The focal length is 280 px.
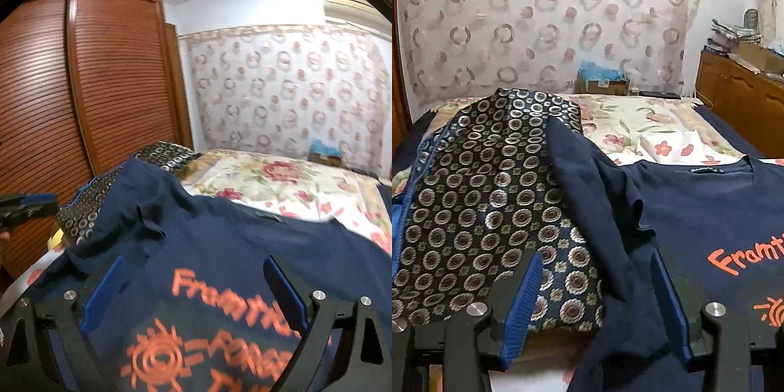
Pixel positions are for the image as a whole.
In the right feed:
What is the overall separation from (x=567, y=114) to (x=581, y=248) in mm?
183

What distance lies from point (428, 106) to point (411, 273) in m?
2.05

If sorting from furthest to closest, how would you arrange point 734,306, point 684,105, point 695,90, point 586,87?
1. point 695,90
2. point 586,87
3. point 684,105
4. point 734,306

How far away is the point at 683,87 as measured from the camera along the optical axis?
207.3cm

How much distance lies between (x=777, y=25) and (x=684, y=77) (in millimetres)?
911

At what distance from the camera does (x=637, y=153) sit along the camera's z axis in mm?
868

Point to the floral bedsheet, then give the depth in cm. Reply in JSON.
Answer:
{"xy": [640, 124], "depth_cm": 113.1}

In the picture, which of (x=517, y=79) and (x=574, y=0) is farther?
(x=517, y=79)

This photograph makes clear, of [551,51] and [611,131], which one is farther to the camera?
[551,51]

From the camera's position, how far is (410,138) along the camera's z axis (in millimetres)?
879

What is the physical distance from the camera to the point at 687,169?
381mm

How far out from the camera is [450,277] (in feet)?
0.56

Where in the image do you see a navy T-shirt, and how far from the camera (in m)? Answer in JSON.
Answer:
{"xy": [716, 211], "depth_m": 0.309}

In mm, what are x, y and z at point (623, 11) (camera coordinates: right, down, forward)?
(240, -1282, 1638)

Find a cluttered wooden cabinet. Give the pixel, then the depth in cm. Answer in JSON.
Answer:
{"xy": [776, 106], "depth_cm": 131.1}

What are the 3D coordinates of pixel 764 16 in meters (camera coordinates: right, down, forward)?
(1.300, -1.327, 1.451)

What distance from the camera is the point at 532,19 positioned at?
5.165 ft

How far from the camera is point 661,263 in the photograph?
0.10m

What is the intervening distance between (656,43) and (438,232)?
2073 millimetres

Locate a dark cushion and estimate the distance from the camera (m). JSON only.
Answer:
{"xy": [495, 211], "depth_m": 0.210}

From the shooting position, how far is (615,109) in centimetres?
124.3
